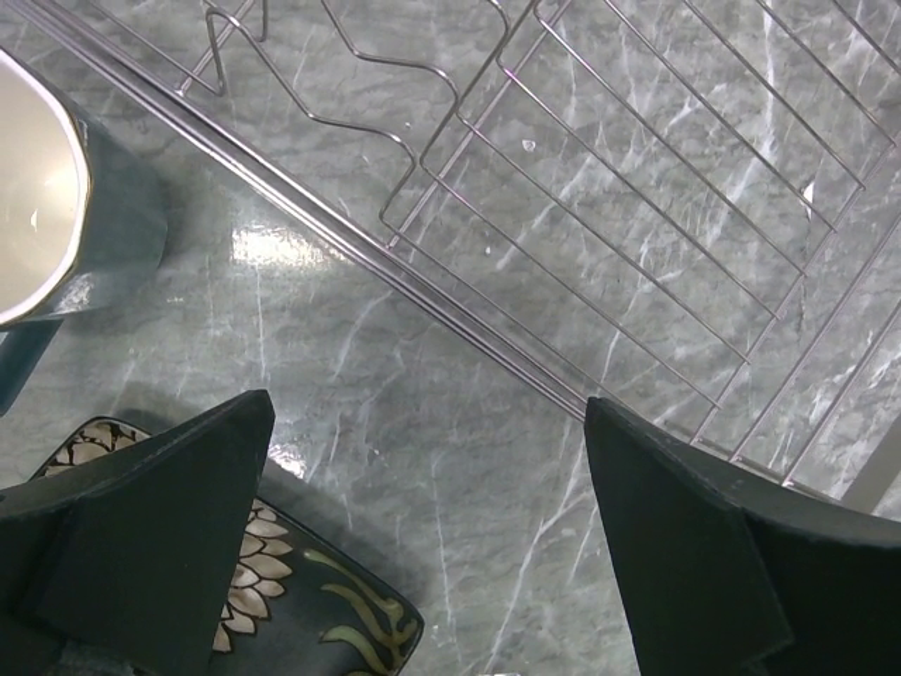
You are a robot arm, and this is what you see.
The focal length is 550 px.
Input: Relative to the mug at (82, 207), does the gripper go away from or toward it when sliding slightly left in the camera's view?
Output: toward
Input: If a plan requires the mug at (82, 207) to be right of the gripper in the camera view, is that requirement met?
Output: no
